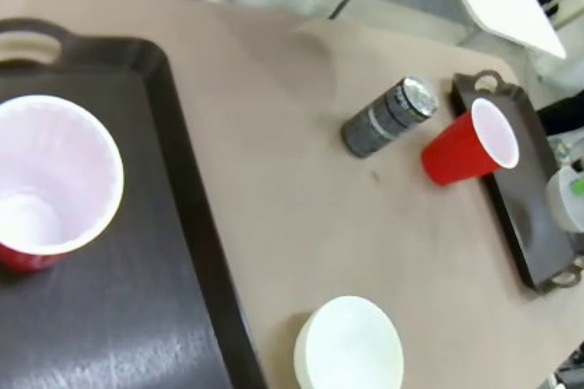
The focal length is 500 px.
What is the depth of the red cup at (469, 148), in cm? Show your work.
Physical size ≈ 8.0 cm
Opposite edges: (449, 127), (492, 172)
Size in the image = √((492 - 449)² + (172 - 127)²) = 62 px
Depth = focal length × physical size / size in the image = 500 × 8.0 / 62 = 64.5 cm
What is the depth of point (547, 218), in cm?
87.9
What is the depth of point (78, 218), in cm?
31.9
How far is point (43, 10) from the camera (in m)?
0.39
